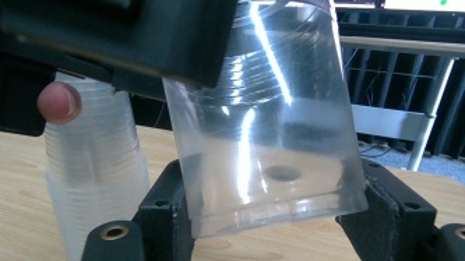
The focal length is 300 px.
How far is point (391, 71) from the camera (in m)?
1.856
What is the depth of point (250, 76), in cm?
7.2
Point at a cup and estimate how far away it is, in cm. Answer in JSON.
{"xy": [267, 138], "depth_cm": 7.4}
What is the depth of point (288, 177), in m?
0.073
